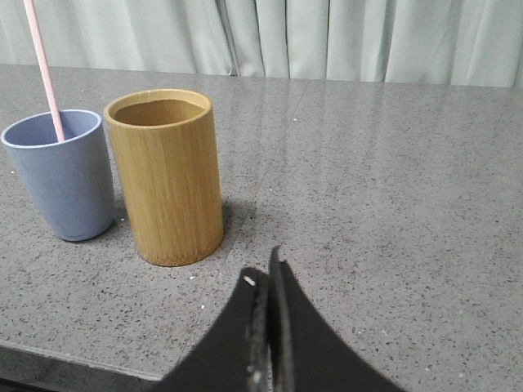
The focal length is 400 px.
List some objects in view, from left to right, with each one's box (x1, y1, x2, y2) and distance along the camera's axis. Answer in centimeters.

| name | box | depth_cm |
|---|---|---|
| light blue cup | [1, 109, 114, 241] | 33.6 |
| pink straw | [24, 0, 65, 142] | 36.0 |
| brown cup | [104, 89, 224, 266] | 28.7 |

